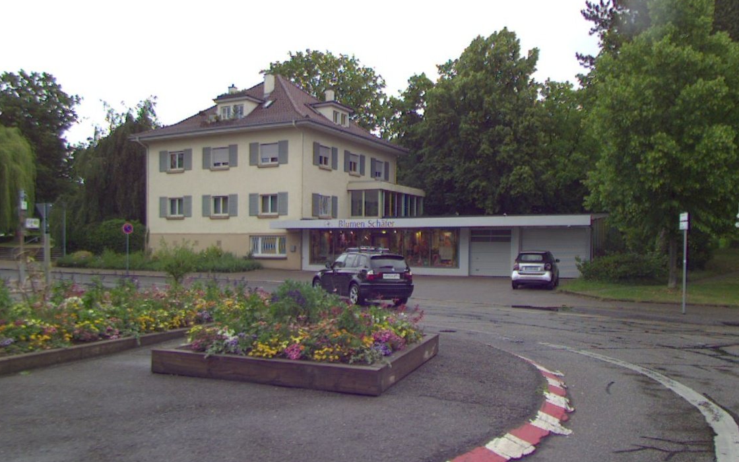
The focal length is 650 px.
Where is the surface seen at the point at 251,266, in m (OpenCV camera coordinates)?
(-6.99, 2.06, 38.21)

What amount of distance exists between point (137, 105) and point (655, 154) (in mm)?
41274

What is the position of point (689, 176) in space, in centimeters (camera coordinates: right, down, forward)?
(1049, -171, 2179)

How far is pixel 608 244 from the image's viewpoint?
3269cm

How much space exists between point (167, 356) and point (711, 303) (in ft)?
63.7

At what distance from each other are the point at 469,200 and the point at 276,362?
4548cm

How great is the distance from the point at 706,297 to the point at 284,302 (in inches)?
769

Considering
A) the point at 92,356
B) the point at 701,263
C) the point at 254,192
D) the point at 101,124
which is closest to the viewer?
the point at 92,356

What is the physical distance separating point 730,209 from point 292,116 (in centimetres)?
2495

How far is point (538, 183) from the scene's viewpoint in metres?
48.8

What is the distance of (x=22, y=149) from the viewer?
199 feet

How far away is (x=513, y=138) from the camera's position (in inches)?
1911

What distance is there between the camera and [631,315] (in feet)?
56.2

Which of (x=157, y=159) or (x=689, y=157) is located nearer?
(x=689, y=157)

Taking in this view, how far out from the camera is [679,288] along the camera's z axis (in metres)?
23.4

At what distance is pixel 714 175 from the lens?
2181 centimetres

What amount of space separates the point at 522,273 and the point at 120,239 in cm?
3175

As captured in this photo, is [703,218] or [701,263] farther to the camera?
[701,263]

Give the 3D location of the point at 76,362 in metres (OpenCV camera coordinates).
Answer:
(-3.21, 1.38, 6.96)

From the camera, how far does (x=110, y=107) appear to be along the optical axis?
50.7 metres

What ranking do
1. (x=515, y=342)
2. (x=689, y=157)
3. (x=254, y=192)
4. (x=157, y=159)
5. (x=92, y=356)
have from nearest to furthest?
(x=92, y=356) → (x=515, y=342) → (x=689, y=157) → (x=254, y=192) → (x=157, y=159)

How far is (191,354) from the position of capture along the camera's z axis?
21.6ft

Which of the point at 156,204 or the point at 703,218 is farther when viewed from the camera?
the point at 156,204
